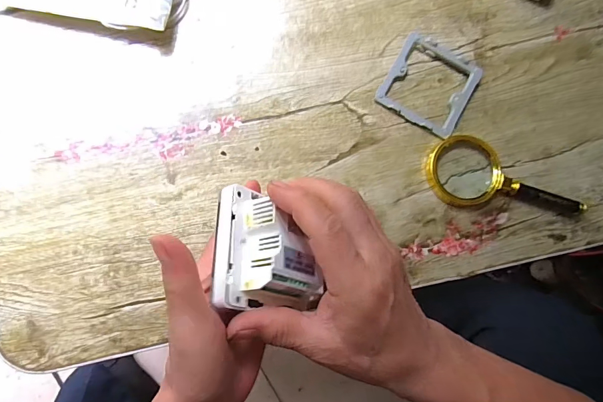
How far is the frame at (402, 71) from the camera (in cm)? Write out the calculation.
Opposite edges: (390, 67), (465, 108)
Physical span ≈ 8.5 cm
Span in pixels = sqrt((465 - 390)^2 + (108 - 67)^2) = 85 px
Focal length ≈ 380 px
Distance from the camera = focal length * physical span / span in pixels = 380 * 8.5 / 85 = 38.0 cm
